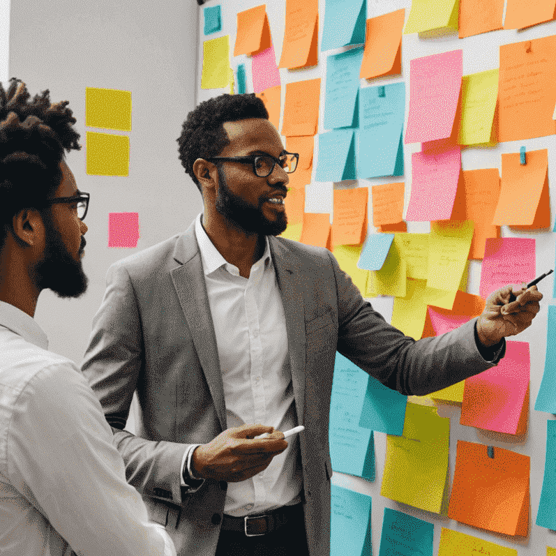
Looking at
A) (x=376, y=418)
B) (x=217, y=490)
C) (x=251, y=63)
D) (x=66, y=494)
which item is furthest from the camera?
(x=251, y=63)

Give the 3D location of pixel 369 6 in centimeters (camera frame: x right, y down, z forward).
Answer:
(21, -62, 240)

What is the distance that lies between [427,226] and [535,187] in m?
0.35

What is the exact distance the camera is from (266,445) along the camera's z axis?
1763 millimetres

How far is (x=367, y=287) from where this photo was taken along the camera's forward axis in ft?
7.84

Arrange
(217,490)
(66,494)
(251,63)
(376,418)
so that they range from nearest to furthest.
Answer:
(66,494)
(217,490)
(376,418)
(251,63)

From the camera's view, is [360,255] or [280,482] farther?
[360,255]

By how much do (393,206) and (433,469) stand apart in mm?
582

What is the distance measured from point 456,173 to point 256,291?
472mm

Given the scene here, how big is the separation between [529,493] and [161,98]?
5.75 feet

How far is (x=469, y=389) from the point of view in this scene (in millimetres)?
2081

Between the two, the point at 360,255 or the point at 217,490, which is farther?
the point at 360,255

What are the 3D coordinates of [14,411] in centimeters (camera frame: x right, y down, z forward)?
(-30, 16, 123)

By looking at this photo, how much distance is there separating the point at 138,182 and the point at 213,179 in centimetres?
105

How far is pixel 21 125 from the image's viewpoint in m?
1.40

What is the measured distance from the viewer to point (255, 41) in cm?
285

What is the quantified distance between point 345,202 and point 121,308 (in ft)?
2.22

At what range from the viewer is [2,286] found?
1.37 meters

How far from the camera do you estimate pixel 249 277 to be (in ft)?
7.00

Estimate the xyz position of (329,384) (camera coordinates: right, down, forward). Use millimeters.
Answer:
(108, 222, 2174)

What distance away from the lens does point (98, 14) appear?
3.09 m

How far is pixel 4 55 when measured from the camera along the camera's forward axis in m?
3.01

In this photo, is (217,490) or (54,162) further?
(217,490)
